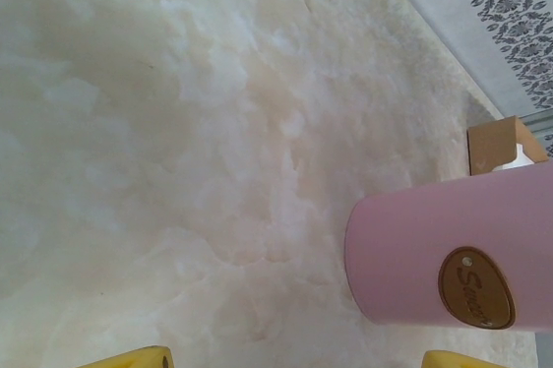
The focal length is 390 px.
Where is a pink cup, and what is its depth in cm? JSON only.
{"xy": [510, 248], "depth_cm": 20.6}
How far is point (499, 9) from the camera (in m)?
0.493
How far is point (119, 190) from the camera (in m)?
0.166
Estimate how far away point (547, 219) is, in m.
0.195
